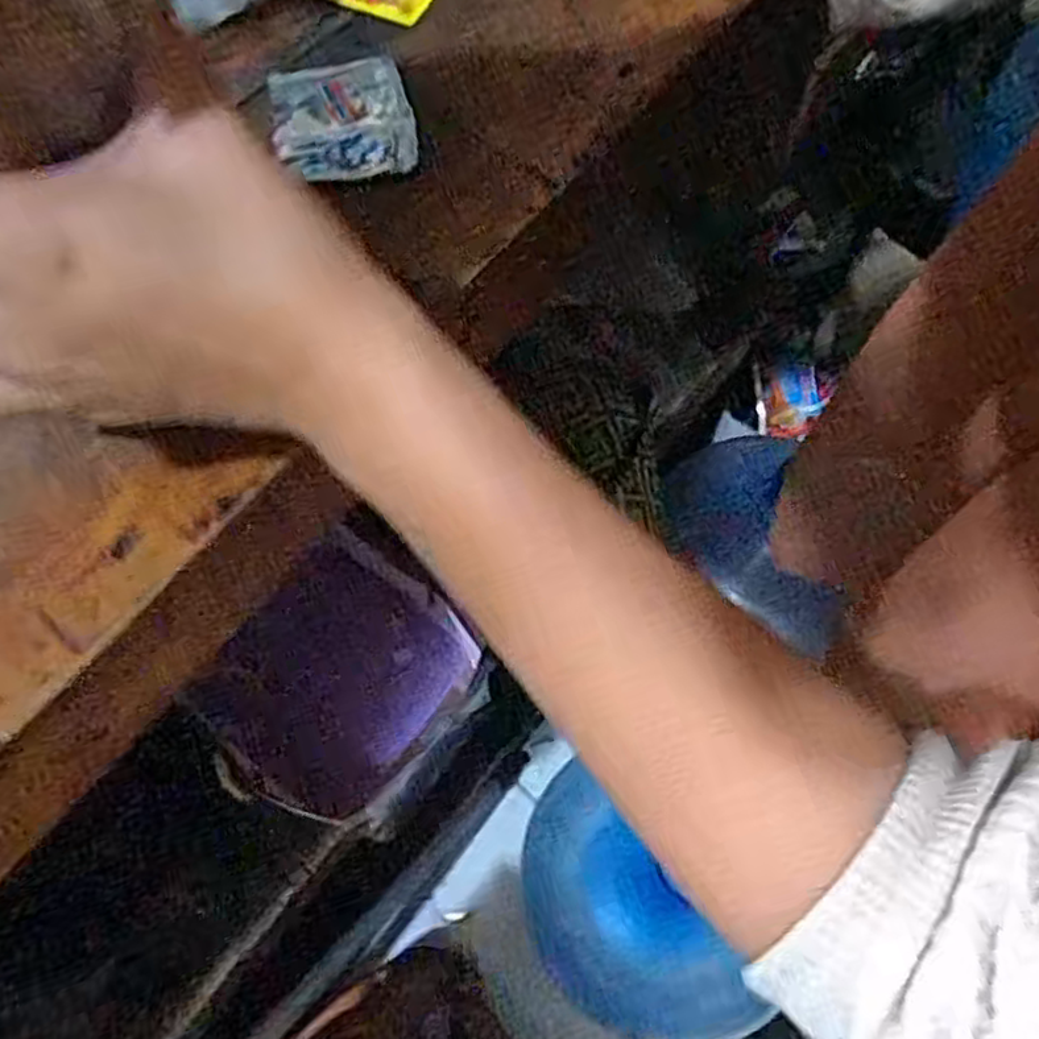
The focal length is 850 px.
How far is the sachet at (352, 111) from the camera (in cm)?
36.8
